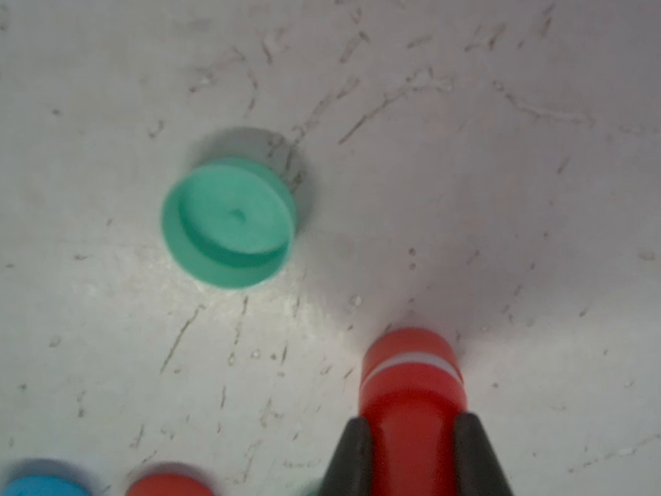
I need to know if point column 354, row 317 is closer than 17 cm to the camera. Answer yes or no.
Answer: Yes
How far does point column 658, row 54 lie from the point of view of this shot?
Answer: 7.4 cm
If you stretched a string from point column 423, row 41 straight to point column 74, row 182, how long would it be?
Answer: 7.8 cm
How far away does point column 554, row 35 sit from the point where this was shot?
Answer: 7.5 cm
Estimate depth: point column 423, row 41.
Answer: 7.9 cm
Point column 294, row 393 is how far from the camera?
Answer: 12.2 cm
